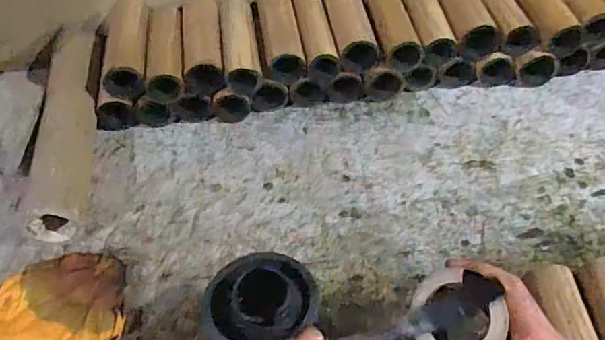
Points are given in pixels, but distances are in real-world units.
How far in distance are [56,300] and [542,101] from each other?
2.203 feet

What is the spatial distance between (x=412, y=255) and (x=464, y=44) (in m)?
0.317

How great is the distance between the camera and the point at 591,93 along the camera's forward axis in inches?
29.90

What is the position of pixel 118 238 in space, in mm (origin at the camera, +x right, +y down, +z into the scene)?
(-226, 83, 660)

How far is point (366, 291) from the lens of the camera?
574mm

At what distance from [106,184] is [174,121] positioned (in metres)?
0.135

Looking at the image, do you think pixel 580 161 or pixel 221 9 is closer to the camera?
pixel 580 161

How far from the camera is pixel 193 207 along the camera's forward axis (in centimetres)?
68.0

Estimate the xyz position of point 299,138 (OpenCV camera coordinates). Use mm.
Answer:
(-4, -45, 753)

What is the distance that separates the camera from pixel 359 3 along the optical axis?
2.607 feet

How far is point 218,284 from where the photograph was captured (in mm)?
478

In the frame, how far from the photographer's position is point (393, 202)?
660 mm

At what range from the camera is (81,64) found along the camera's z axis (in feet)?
2.603

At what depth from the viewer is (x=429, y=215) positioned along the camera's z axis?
64.2cm

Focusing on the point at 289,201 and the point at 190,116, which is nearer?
the point at 289,201

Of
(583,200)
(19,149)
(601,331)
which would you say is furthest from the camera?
(19,149)

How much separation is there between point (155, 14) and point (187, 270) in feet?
1.379

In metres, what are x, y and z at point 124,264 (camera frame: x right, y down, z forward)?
(-0.205, 0.108, 0.619)

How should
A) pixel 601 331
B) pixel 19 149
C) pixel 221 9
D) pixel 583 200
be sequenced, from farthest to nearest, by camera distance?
1. pixel 221 9
2. pixel 19 149
3. pixel 583 200
4. pixel 601 331

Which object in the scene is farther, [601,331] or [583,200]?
[583,200]

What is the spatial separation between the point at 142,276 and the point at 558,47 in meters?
0.625

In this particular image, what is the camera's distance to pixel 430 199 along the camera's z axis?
659 mm

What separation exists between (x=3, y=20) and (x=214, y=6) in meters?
0.339
